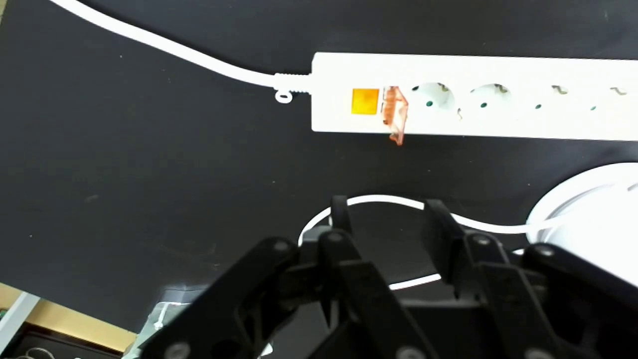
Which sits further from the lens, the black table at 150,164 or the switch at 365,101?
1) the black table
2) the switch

1

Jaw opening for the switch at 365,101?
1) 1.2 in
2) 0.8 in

2

